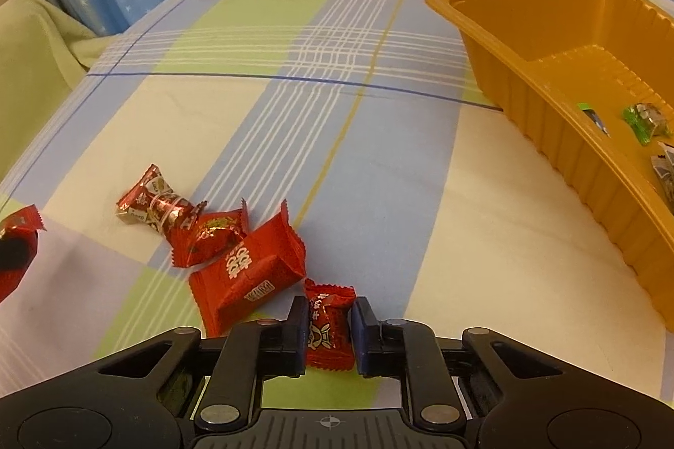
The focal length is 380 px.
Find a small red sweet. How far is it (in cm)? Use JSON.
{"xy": [267, 261], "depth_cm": 16.2}
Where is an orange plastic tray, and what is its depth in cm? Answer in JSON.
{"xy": [550, 43], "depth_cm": 24.2}
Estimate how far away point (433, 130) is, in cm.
22.8
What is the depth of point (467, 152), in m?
0.215
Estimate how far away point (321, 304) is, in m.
0.135
